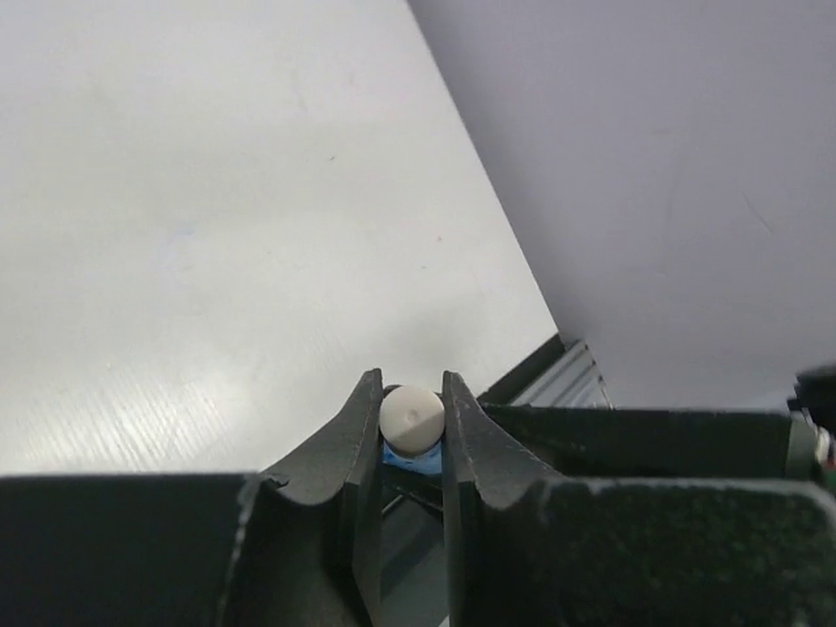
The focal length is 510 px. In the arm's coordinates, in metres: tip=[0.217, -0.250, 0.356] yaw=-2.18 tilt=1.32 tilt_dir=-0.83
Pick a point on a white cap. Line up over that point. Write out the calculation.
White cap: at (410, 410)
Where the gripper would land: (137, 461)
Gap right in the image ≈ -0.019 m, after correcting for the viewing angle (in raw pixels, the point is right of the landing spot)
Gap up in the image ≈ -0.015 m, after correcting for the viewing angle (in raw pixels, the point is above the landing spot)
Image right, in the arm's axes = (cos(yaw), sin(yaw)) = (cos(-2.18), sin(-2.18)) = (-0.572, -0.820)
Image up, in the arm's axes = (-sin(yaw), cos(yaw)) = (0.820, -0.572)
Move = gap right · image right + gap up · image up = -0.019 · (-0.572, -0.820) + (-0.015) · (0.820, -0.572) = (-0.001, 0.024) m
Goal = tip + move = (0.217, -0.250) + (-0.001, 0.024) = (0.216, -0.226) m
Distance to move = √((-0.001)² + 0.024²) = 0.024 m
Lined up before the move (within 0.02 m)? 0.024 ≥ 0.02, so no
